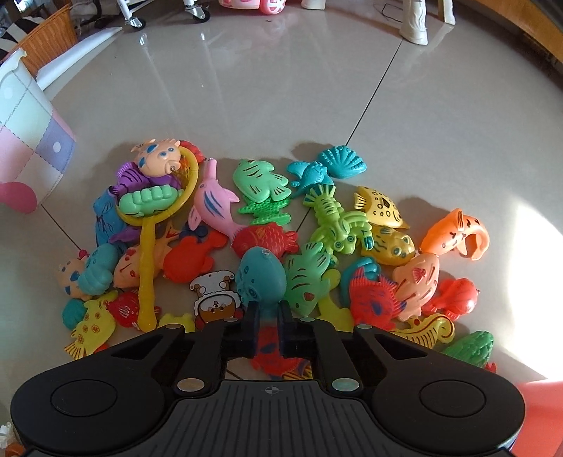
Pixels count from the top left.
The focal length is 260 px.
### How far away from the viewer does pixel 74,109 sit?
Its depth is about 33.8 cm.

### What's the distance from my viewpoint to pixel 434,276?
Maybe 16.1 cm.

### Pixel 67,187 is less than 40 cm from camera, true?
Yep.

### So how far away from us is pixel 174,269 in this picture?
I'd say 19.4 cm.

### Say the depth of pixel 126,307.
It's roughly 18.0 cm from the lens.

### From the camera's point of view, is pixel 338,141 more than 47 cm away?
Nope.

